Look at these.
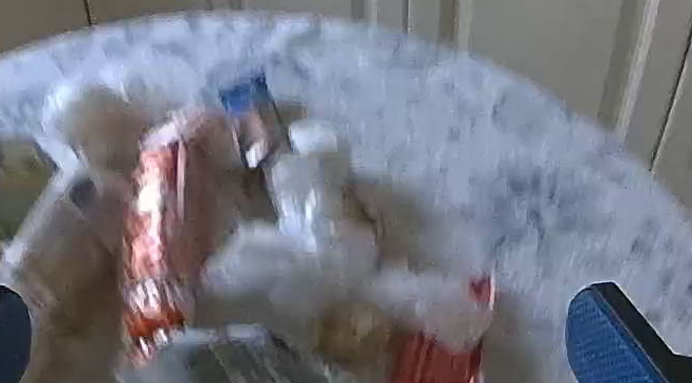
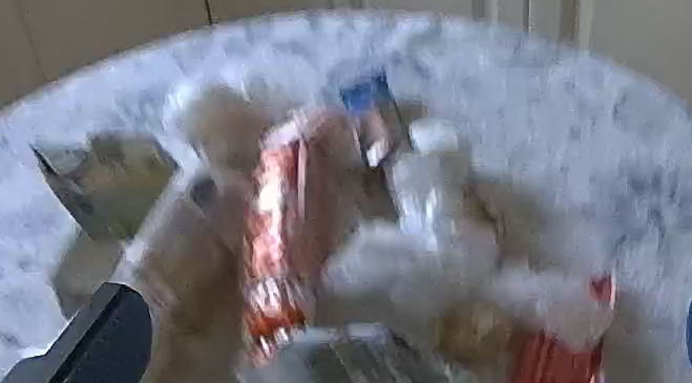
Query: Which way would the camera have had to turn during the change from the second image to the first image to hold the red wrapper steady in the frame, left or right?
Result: Left.
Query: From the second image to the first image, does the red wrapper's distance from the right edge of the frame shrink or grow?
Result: Grow.
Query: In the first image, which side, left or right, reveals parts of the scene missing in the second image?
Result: Right.
